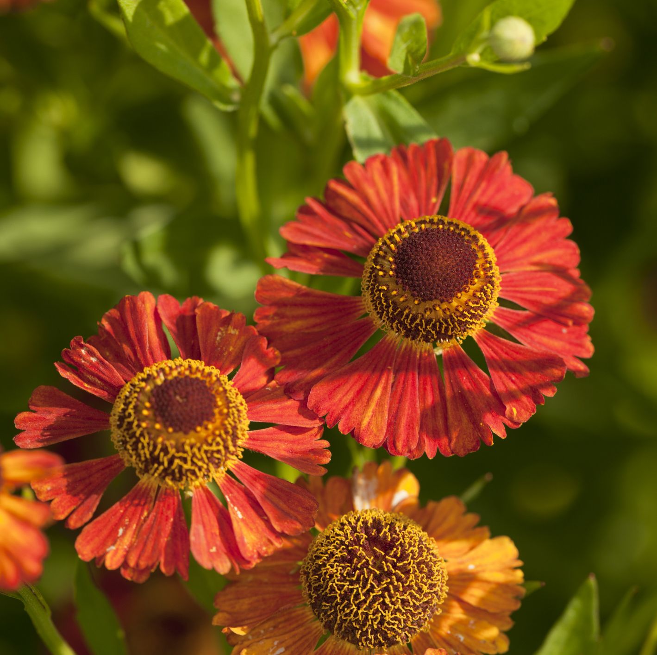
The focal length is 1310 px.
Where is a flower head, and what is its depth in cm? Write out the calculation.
Location: (176, 439)
Edge pixels: (95, 336), (265, 552)
Size in pixels = √((265 - 95)² + (552 - 336)²) = 275 px
Real size ≈ 3.7 cm
Distance from the camera = focal length · real size / size in pixels = 1310 · 3.7 / 275 = 17.6 cm
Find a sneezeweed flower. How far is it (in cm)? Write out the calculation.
Location: (429, 302)
Edge pixels: (277, 346), (578, 255)
Size in pixels = √((578 - 277)² + (346 - 255)²) = 314 px
Real size ≈ 4.6 cm
Distance from the camera = focal length · real size / size in pixels = 1310 · 4.6 / 314 = 19.2 cm
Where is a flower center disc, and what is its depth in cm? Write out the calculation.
Location: (374, 579)
Edge pixels: (304, 560), (445, 597)
Size in pixels = √((445 - 304)² + (597 - 560)²) = 146 px
Real size ≈ 2.0 cm
Distance from the camera = focal length · real size / size in pixels = 1310 · 2.0 / 146 = 17.9 cm
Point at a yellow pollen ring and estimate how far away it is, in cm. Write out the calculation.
Location: (179, 423)
Edge pixels: (109, 418), (247, 429)
Size in pixels = √((247 - 109)² + (429 - 418)²) = 138 px
Real size ≈ 1.9 cm
Distance from the camera = focal length · real size / size in pixels = 1310 · 1.9 / 138 = 18.0 cm
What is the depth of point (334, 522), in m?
0.183
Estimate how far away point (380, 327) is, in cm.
19.4
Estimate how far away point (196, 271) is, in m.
0.221
